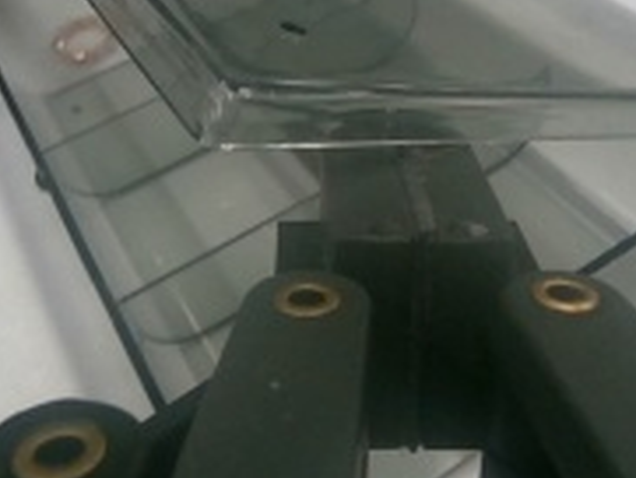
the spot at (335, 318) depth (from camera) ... 7.1cm.
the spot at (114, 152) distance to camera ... 23.2cm.
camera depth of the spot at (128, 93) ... 24.8cm.
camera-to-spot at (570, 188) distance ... 20.0cm.
